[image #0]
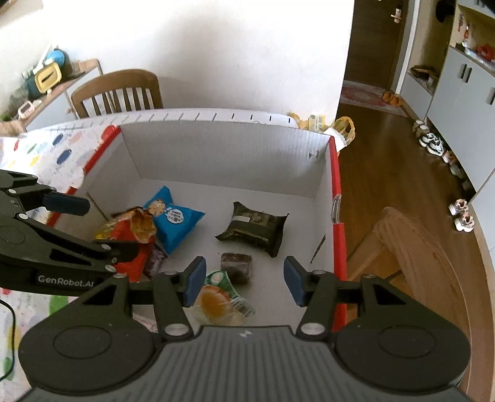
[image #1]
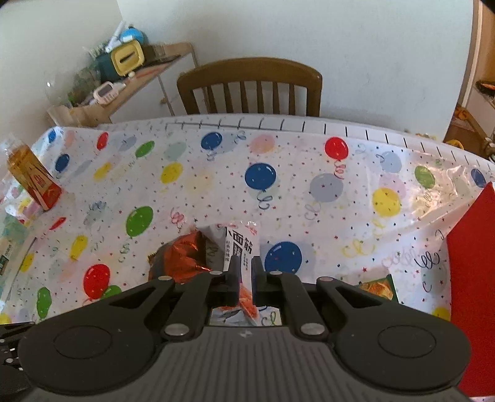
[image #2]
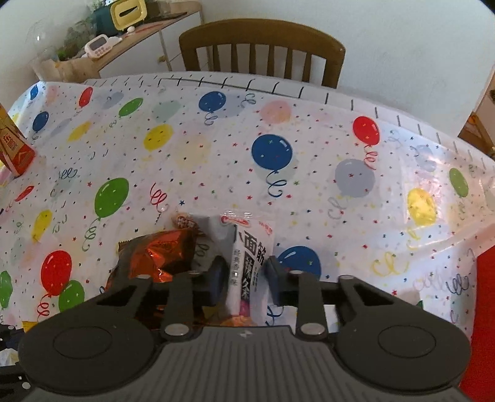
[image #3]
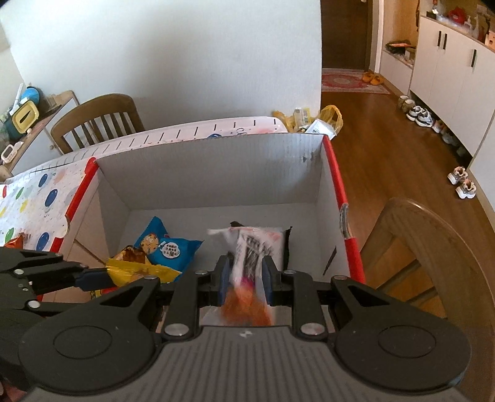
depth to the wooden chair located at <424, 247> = 230 mm
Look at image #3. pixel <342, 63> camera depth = 2101 mm
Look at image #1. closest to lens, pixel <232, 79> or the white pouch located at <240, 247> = the white pouch located at <240, 247>
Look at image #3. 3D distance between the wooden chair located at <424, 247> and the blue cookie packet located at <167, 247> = 315 mm
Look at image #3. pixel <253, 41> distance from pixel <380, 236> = 922 mm
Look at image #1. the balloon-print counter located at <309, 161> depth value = 324 mm
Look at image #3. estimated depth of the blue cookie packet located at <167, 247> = 239 mm
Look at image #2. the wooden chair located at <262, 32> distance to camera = 474 mm
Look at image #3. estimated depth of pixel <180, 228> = 289 mm
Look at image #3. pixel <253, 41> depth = 809 mm
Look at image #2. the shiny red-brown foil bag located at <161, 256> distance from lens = 135 mm
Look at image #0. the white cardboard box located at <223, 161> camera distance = 289 mm
